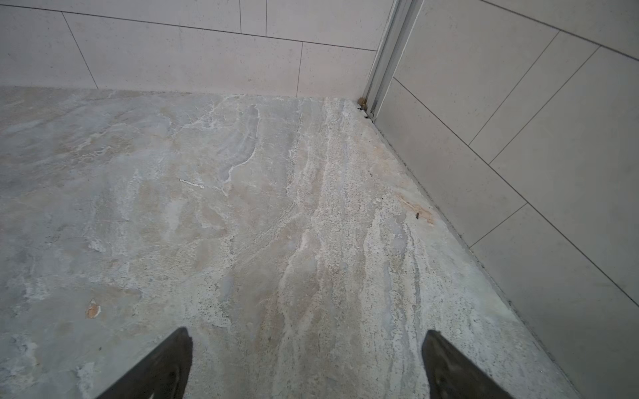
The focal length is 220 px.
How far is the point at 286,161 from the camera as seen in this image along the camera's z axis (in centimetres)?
28.6

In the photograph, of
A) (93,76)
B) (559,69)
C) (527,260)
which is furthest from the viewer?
(93,76)

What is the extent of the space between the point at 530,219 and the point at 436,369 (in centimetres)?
24.7

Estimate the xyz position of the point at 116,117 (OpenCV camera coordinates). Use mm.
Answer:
(-256, -106, 291)

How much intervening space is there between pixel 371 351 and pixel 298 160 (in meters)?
0.209

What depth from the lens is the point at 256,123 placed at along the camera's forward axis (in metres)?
0.331

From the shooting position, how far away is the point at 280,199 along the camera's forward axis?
0.806 feet

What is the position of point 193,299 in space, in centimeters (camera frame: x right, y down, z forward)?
(-9.1, 6.8, 17.0)

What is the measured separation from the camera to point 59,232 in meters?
0.185

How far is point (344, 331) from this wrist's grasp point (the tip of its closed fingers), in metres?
0.092

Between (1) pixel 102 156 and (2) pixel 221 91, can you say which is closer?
(1) pixel 102 156

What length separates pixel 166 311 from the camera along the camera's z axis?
162 millimetres

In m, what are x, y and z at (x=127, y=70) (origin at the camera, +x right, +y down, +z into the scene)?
(-0.267, -0.179, 0.320)

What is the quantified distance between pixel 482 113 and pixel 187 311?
0.363 metres

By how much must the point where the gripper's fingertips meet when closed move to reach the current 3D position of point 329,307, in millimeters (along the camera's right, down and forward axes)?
(13, 28, 88)

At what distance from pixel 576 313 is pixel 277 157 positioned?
1.127 ft

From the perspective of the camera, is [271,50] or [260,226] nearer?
[260,226]

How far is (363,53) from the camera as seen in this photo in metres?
0.400

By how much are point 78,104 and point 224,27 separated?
0.713ft

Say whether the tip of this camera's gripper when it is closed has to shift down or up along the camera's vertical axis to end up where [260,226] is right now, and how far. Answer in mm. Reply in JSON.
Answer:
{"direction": "up", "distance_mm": 30}

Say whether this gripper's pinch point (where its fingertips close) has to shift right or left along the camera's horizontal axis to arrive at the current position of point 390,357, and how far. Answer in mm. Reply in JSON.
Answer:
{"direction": "right", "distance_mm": 57}

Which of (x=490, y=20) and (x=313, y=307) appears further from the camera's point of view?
(x=490, y=20)

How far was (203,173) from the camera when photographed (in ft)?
0.825

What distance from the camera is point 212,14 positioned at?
31.0cm

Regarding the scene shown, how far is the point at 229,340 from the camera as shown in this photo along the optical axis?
15.8 cm

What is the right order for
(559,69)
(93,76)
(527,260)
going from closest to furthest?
(559,69)
(527,260)
(93,76)

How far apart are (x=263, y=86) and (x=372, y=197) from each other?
10.42 inches
